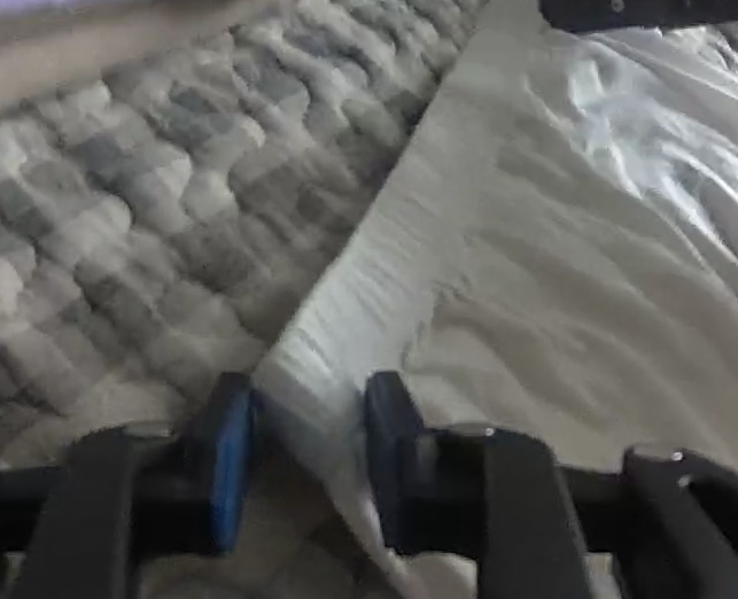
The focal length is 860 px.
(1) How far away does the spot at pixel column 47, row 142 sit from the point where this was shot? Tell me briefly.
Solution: About 0.20 m from the camera.
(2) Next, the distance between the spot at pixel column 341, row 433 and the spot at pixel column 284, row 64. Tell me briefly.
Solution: Roughly 0.13 m in a straight line.
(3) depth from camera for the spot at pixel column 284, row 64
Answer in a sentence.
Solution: It's about 0.25 m away.
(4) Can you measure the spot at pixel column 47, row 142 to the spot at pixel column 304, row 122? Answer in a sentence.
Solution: I'd say 0.07 m.
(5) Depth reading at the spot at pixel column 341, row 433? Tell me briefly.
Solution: 0.17 m from the camera.
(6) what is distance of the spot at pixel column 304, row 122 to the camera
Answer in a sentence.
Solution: It's about 0.24 m away.
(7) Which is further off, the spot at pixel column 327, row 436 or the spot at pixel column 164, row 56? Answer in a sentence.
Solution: The more distant is the spot at pixel column 164, row 56.
